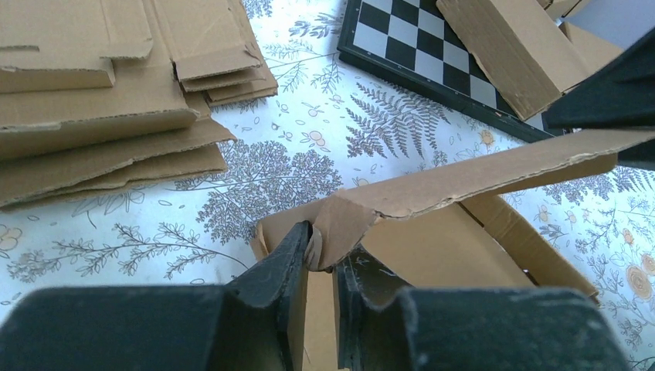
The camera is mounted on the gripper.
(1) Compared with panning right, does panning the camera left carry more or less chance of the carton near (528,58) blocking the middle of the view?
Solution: less
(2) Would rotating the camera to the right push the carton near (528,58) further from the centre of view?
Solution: no
